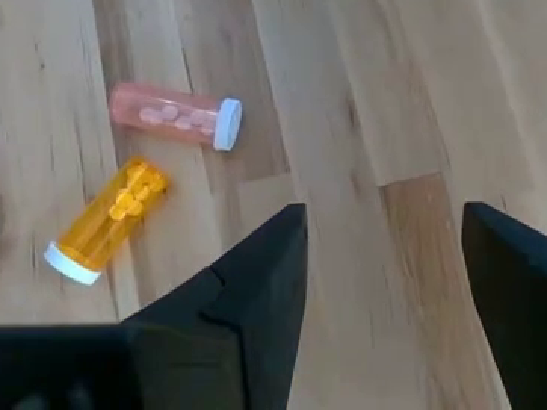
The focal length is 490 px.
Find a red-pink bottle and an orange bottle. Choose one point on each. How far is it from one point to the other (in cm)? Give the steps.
Red-pink bottle: pixel (174, 115), depth ≈ 25.8 cm
Orange bottle: pixel (106, 221), depth ≈ 23.6 cm
Gap across the image ≈ 5.8 cm
Depth gap = 25.8 - 23.6 = 2.2 cm
Total distance = sqrt(gap across the image^2 + depth gap^2) = sqrt(5.8^2 + 2.2^2) = 6.2 cm
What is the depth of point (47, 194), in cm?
24.7
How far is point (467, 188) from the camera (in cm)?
27.3
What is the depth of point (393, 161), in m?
0.272
